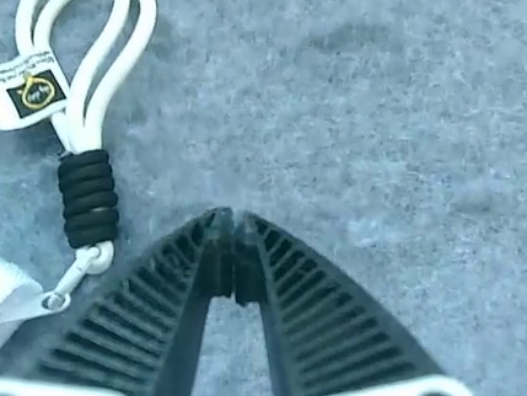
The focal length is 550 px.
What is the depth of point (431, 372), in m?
0.082
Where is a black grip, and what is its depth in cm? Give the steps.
Location: (87, 193)
Edge pixels: (83, 152), (94, 245)
Size in the image = sqrt((94 - 83)^2 + (245 - 152)^2) = 94 px
Real size ≈ 3.0 cm
Distance from the camera = focal length * real size / size in the image = 550 * 3.0 / 94 = 17.6 cm
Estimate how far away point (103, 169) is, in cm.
18.4
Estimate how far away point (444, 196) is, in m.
0.189
